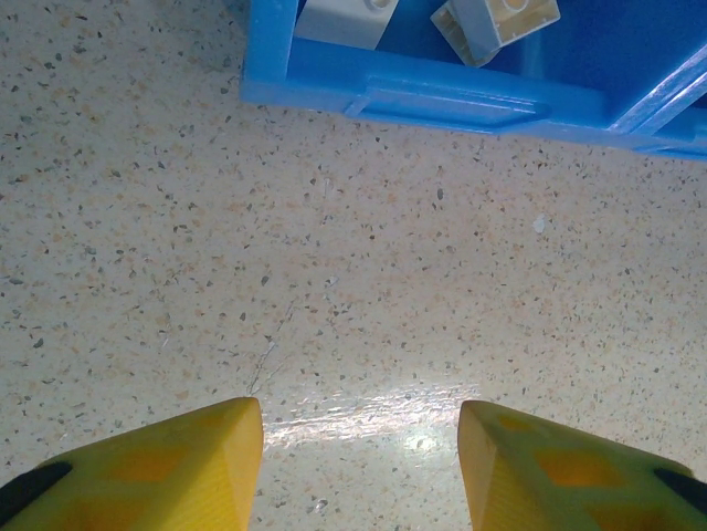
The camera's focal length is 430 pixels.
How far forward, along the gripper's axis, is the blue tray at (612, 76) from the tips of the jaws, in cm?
The approach depth from the fingertips to the blue tray at (612, 76) is about 11.7 centimetres.
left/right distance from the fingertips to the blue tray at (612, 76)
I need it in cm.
The lateral shift required before the jaws line up with the blue tray at (612, 76) is 9.8 centimetres right.
